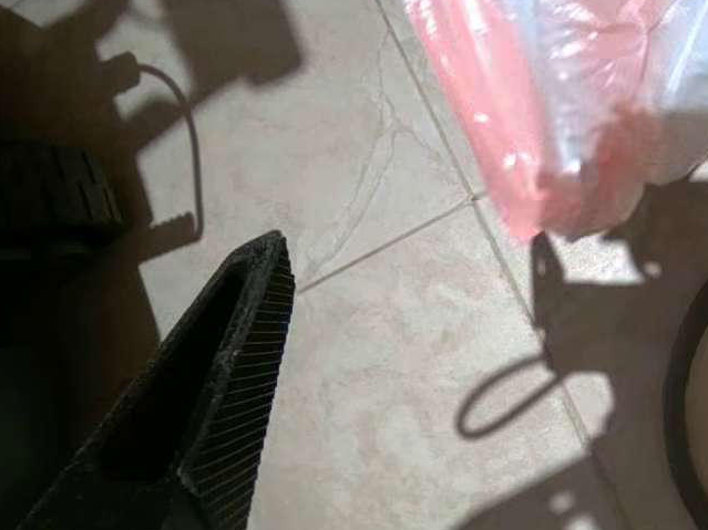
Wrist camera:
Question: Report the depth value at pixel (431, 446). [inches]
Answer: It's roughly 19.1 inches from the lens.

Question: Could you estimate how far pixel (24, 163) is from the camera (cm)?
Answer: 48.2 centimetres or so.

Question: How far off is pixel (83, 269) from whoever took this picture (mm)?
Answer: Its depth is about 597 millimetres.

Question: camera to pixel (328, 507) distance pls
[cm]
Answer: 51.8 centimetres, roughly.

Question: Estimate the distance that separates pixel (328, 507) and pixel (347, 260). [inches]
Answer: My estimate is 7.0 inches.

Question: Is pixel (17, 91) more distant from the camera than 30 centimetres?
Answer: Yes

